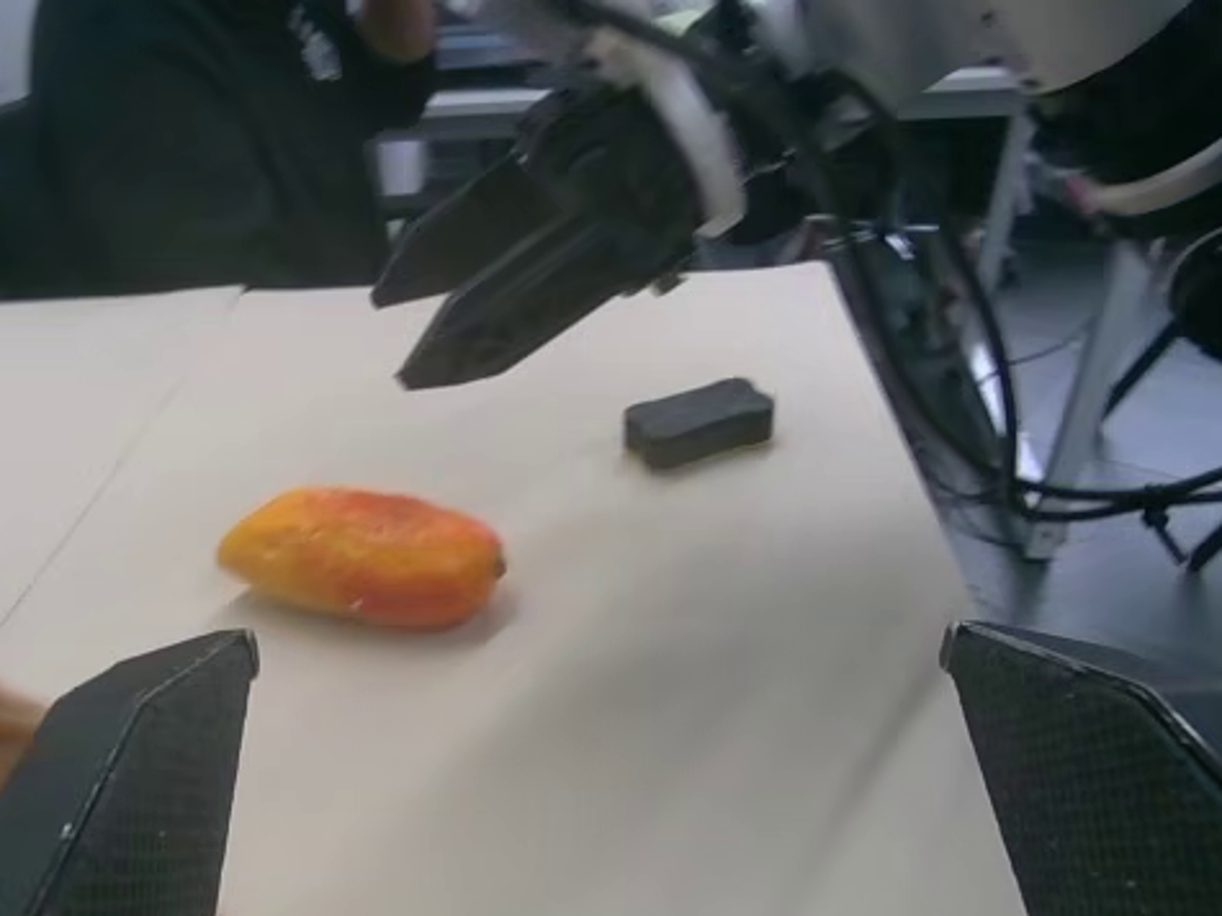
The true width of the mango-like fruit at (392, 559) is 4.7 cm.
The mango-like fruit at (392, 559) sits 37.6 cm from the camera.
